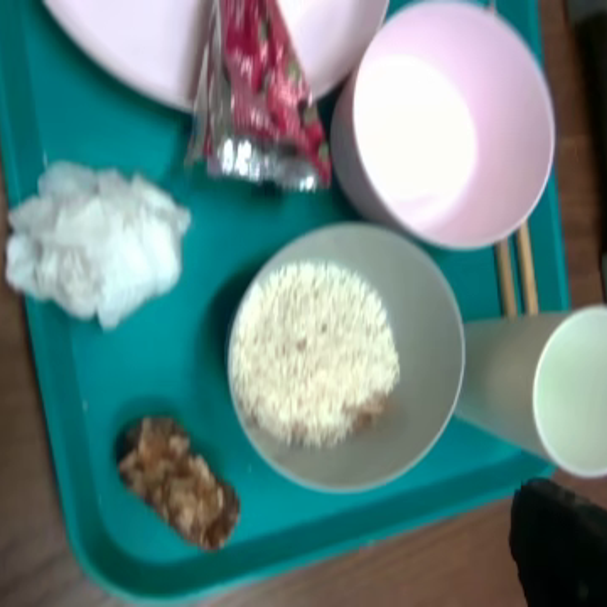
**Question:** Tell me which is closer to the gripper's fingertips, the white tissue or the white plate seen at x=137, y=34.
**Answer:** white tissue

**Question:** Camera directions only: what left/right, up/down and forward/back move takes the red wrapper seen at x=260, y=135 to the teal tray seen at x=134, y=371? Use inches. Positive means right and up and forward.
**Answer:** (-2.4, -4.1, 1.2)

